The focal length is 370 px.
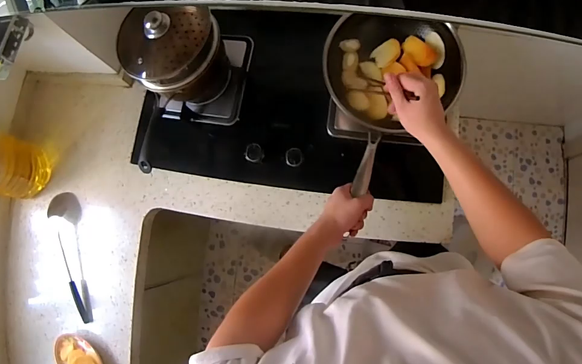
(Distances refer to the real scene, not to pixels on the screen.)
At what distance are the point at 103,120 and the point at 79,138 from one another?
0.315 feet

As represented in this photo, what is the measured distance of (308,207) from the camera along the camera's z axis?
2.742ft

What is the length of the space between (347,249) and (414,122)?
1.11m

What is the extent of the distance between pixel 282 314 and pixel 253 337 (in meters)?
0.07

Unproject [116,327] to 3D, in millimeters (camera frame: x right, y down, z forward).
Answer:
(-457, 402, 860)

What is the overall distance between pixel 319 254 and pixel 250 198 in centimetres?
29.9

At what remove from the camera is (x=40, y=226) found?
0.92 m

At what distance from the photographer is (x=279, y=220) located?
0.84 m

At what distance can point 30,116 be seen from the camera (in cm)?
98.8

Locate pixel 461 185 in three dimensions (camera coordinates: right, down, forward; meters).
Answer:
(0.250, 0.013, 0.514)

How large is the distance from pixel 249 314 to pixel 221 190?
41.7 centimetres

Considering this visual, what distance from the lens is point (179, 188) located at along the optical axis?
0.88 meters

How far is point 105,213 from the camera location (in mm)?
914

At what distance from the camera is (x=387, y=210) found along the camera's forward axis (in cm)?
82.0

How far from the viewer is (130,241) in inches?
35.10

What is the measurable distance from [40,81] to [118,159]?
0.45 metres

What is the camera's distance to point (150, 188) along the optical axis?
2.926 feet

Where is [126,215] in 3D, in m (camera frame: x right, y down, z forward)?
(-0.423, 0.101, 0.902)
